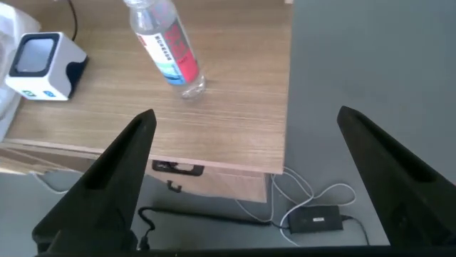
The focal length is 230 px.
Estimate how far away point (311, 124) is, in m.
1.102
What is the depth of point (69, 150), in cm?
40.9
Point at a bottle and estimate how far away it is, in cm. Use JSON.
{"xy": [155, 23], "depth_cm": 26.7}
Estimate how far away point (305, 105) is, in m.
1.154
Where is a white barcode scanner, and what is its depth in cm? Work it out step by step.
Location: (50, 63)
Edges: (34, 99), (61, 32)
Span in pixels = sqrt((61 - 34)**2 + (99 - 32)**2) = 72 px
Actual span ~ 14.1 cm
Depth = focal length * actual span / span in pixels = 230 * 14.1 / 72 = 45.0 cm
